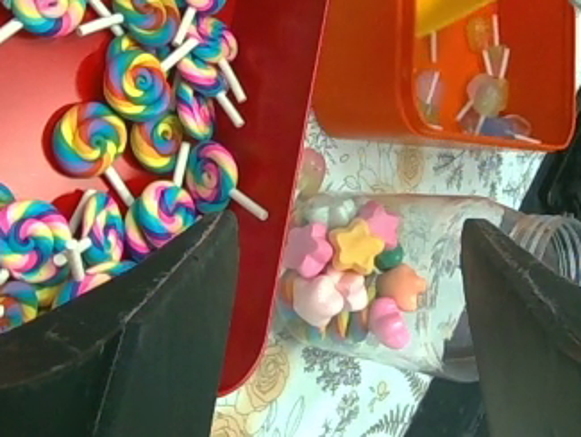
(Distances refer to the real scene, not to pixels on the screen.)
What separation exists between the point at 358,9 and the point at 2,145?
160 millimetres

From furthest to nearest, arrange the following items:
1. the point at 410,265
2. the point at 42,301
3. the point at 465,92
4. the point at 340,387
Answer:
1. the point at 465,92
2. the point at 340,387
3. the point at 410,265
4. the point at 42,301

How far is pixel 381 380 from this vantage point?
39.1cm

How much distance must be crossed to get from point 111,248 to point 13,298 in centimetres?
3.9

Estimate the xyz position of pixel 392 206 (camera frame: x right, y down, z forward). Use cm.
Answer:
(4.5, -0.5, 30.9)

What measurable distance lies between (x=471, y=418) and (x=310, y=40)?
307mm

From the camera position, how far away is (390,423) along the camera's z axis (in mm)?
401

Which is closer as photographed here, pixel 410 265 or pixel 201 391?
pixel 201 391

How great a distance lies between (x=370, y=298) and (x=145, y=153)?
0.111m

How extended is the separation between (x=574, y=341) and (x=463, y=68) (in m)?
0.372

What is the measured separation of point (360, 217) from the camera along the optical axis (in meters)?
0.309

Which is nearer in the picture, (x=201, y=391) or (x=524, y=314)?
(x=524, y=314)

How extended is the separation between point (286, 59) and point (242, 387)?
0.146 m

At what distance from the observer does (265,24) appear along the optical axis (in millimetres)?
276

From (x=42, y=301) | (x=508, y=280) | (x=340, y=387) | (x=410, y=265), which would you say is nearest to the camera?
(x=508, y=280)

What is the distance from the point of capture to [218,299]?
0.137 meters

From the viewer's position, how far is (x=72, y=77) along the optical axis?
0.810ft

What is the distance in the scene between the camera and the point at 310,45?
255 mm

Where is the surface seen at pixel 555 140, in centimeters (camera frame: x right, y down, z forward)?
(16.7, -4.9, 42.7)

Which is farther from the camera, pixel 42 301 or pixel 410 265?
pixel 410 265

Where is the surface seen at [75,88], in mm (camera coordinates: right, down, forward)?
(-74, -45, 248)

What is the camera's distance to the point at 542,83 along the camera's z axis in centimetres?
43.5

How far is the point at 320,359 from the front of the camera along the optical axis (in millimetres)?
355
